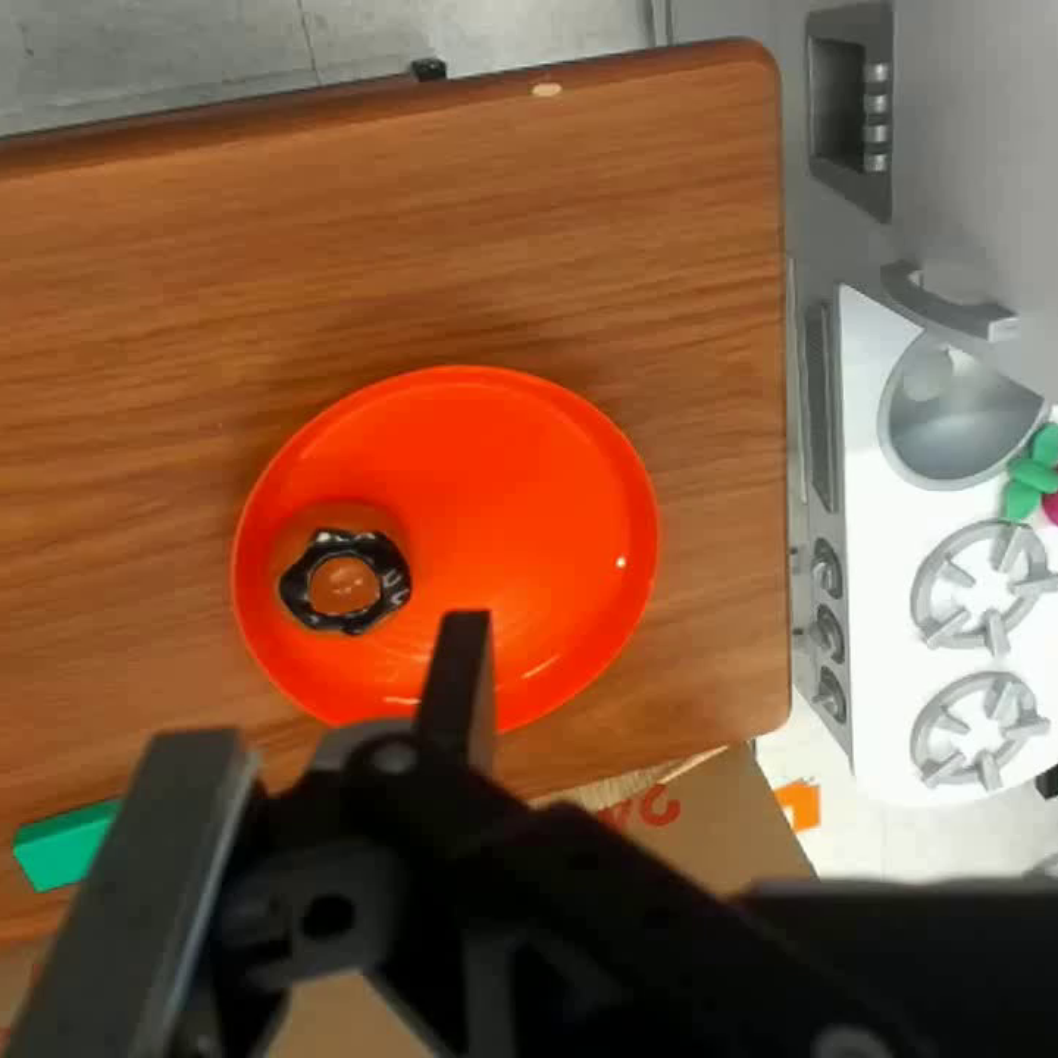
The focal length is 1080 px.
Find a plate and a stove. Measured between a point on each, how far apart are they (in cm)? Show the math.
Plate: pixel (540, 485), depth ≈ 47.1 cm
Stove: pixel (989, 663), depth ≈ 108.6 cm
Offset across the image ≈ 44.3 cm
Depth offset = 108.6 − 47.1 = 61.5 cm
Distance = √(offset across the image² + depth offset²) = √(44.3² + 61.5²) = 75.8 cm
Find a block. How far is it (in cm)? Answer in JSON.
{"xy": [52, 851], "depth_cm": 48.8}
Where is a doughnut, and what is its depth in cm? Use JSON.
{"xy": [341, 545], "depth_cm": 43.8}
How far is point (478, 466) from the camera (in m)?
0.459
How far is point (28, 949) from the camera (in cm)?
52.2
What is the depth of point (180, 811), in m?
0.102
